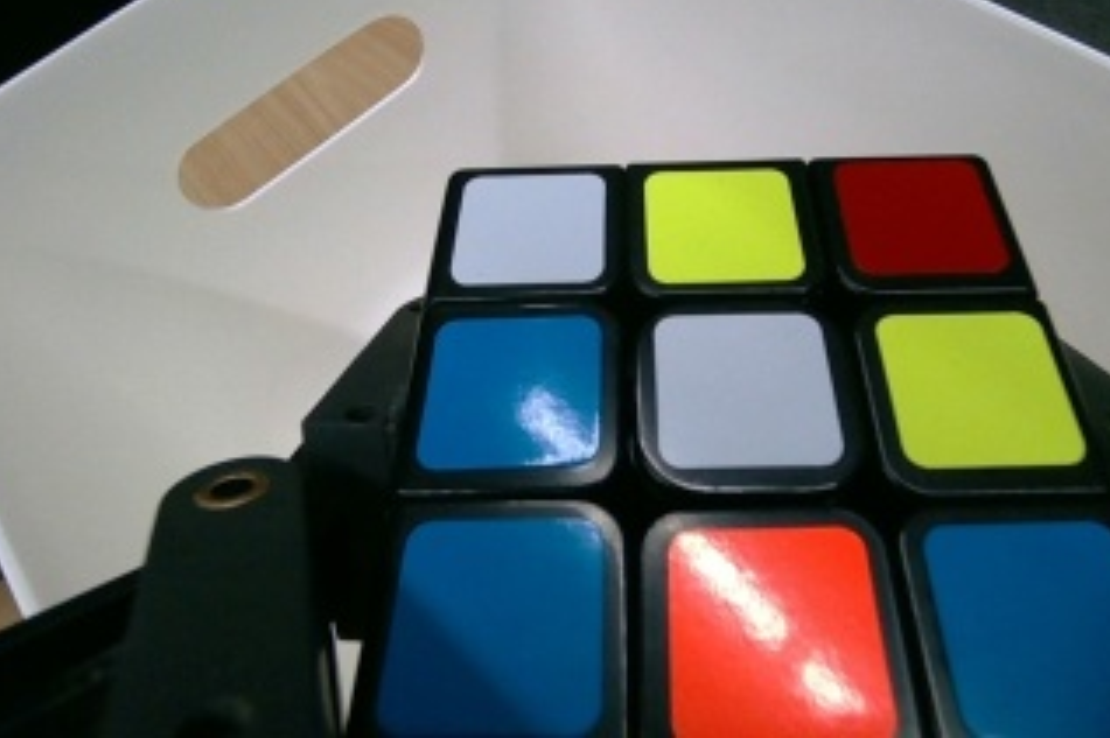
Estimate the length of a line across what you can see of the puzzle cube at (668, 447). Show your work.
Physical span ~ 6.4 cm
Edges: (398, 450), (1098, 443)
Span in the image = sqrt((1098 - 398)**2 + (450 - 443)**2) = 700 px
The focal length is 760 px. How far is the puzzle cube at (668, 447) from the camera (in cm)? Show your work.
Depth = focal length * physical span / span in the image = 760 * 6.4 / 700 = 6.9 cm
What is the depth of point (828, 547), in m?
0.063
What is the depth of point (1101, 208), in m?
0.153
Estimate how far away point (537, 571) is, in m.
0.061
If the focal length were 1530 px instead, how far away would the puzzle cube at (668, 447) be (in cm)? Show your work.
Depth = focal length * physical span / span in the image = 1530 * 6.4 / 700 = 14.0 cm
